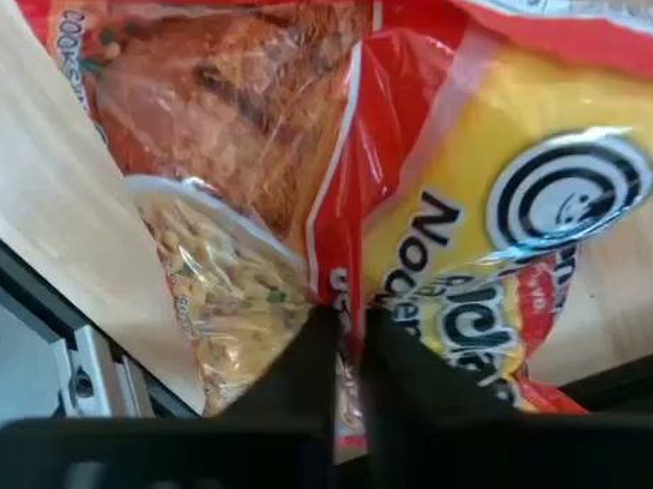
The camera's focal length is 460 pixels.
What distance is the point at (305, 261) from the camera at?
9.6 cm
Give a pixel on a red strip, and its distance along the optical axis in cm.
(340, 279), 9.5 cm
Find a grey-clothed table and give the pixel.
grey-clothed table not found
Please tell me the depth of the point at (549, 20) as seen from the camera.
6.9 cm
